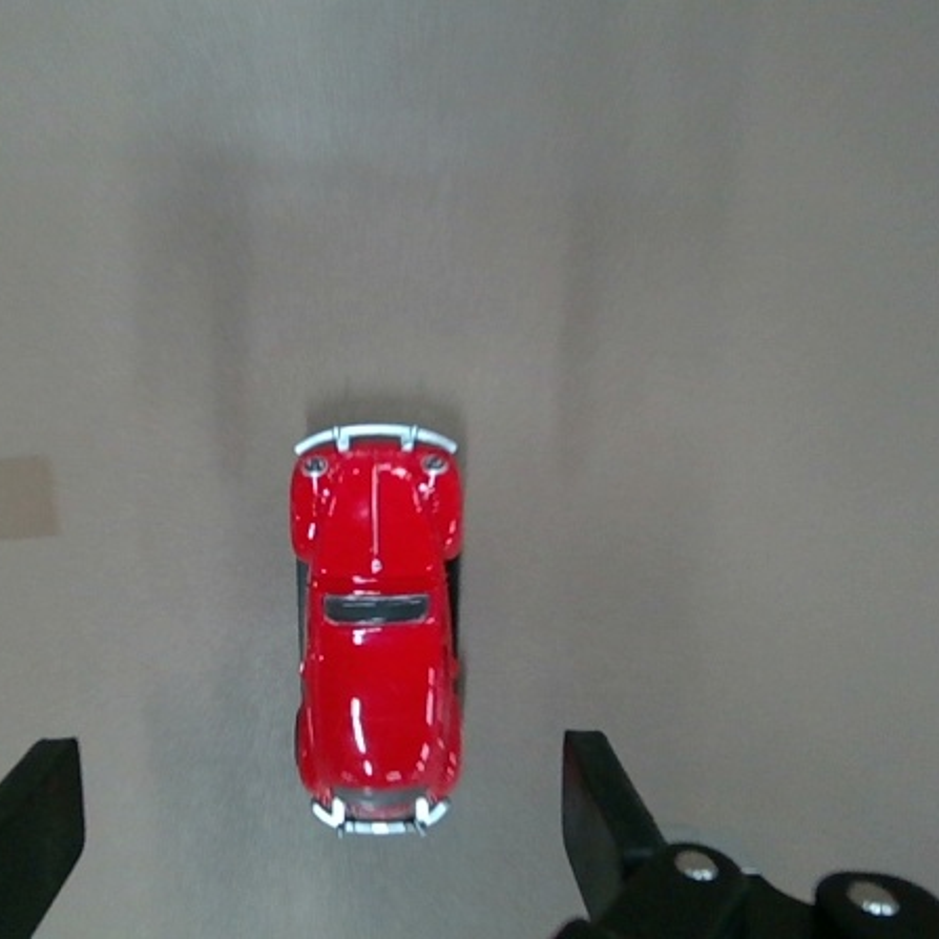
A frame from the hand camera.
Any idea how wide the toy located at <374, 498> is, in m? Number only.
0.039

Actual length of the toy located at <374, 498>, please. Use m. Number only.
0.109

Where along the depth axis is the toy located at <374, 498>, counting from the camera, in m? Number only.
0.199

